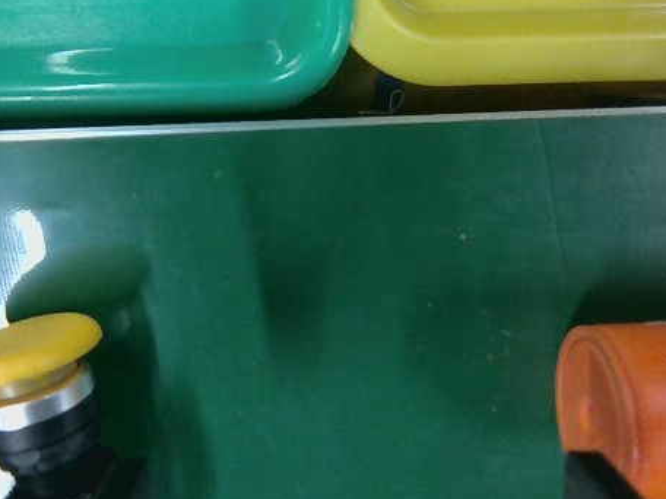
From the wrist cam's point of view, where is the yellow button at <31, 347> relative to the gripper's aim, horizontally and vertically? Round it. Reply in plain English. You'd go 8 cm left and 3 cm up.
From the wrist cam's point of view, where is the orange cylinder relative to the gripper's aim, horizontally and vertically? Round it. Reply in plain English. You'd go 7 cm right and 2 cm up.
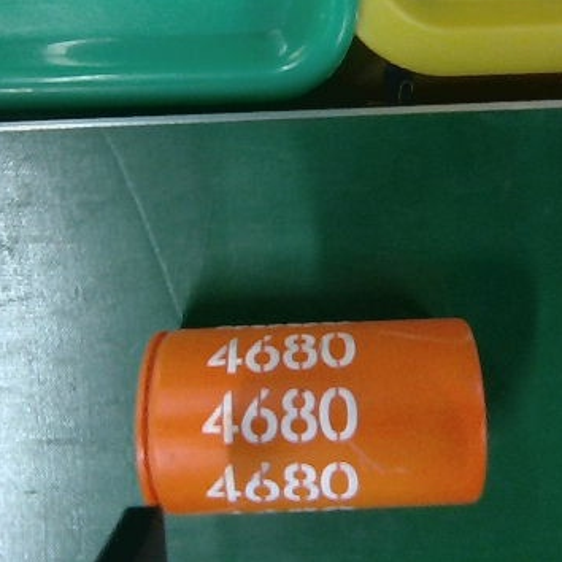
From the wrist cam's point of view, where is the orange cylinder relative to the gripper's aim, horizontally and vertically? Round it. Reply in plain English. You'd go 1 cm left and 2 cm up.
